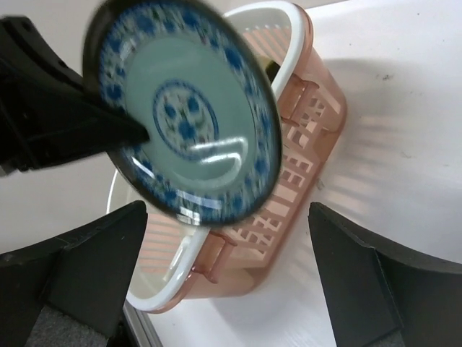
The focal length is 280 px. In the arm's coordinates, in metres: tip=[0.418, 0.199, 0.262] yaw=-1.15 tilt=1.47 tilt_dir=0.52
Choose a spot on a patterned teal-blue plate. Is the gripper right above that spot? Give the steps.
Patterned teal-blue plate: pixel (167, 63)
Where the gripper would land: (390, 277)
Error right in the picture ~ -0.007 m
Error up in the picture ~ 0.081 m
Picture right, in the arm's axes = (cos(yaw), sin(yaw)) = (cos(-1.15), sin(-1.15)) = (0.408, -0.913)
Picture up, in the arm's axes = (-sin(yaw), cos(yaw)) = (0.913, 0.408)
Move = error right * picture right + error up * picture up = -0.007 * (0.408, -0.913) + 0.081 * (0.913, 0.408) = (0.071, 0.039) m
New position = tip + move = (0.418, 0.199) + (0.071, 0.039) = (0.489, 0.238) m
Distance to move = sqrt(0.071**2 + 0.039**2) = 0.081 m
Lined up (within 0.02 m)? 0.081 >= 0.02, so no
